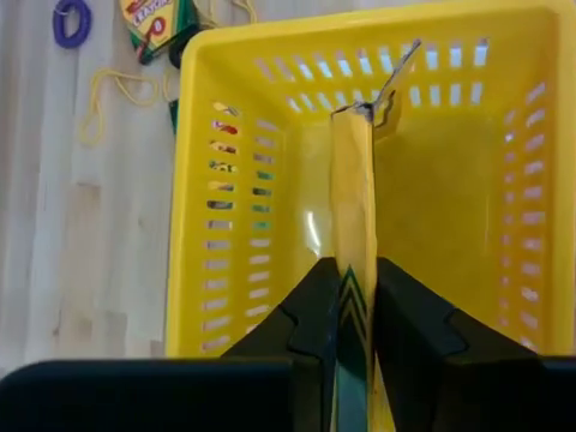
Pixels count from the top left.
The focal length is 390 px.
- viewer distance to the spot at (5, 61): 471 mm
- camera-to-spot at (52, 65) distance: 441 mm
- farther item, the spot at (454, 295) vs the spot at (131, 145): the spot at (131, 145)
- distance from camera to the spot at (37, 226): 444 mm
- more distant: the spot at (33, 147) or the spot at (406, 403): the spot at (33, 147)
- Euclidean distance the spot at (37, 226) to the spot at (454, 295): 447 mm
